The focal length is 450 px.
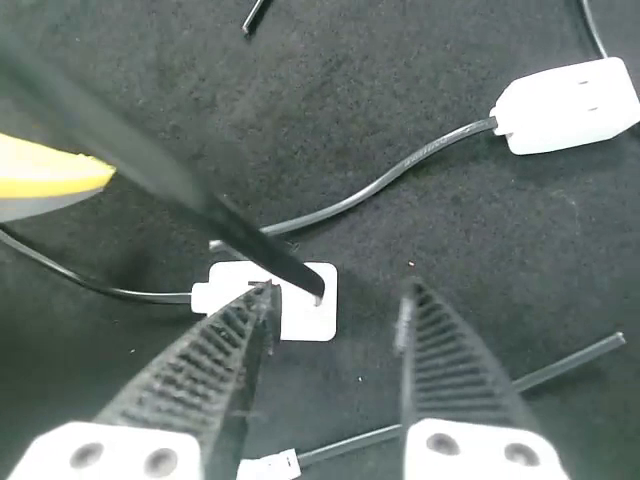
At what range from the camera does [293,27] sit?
0.21 metres

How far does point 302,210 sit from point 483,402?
12.3cm

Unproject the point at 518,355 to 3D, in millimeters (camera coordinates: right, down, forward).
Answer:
(81, 48, 182)

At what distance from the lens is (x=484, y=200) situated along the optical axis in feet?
0.64

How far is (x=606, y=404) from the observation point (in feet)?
0.58

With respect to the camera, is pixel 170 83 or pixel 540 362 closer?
pixel 540 362

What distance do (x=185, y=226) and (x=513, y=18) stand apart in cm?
17.6

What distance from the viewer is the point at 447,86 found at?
20.4 cm

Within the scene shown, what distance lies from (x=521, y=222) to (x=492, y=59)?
7.6 cm

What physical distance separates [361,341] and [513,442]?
0.11 m

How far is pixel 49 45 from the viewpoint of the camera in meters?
0.21

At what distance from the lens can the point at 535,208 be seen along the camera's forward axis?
7.59 inches

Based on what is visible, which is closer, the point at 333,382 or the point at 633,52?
the point at 333,382

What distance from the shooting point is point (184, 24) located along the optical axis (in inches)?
8.43

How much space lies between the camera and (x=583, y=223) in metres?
0.19

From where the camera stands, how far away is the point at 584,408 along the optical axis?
17.7 cm

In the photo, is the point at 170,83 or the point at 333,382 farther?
the point at 170,83

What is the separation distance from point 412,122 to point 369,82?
2.7cm

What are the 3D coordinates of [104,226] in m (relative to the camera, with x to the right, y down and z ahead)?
(-0.090, -0.003, 0.196)

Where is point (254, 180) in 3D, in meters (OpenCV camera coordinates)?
(-0.026, -0.023, 0.199)

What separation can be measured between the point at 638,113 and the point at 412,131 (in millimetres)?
90
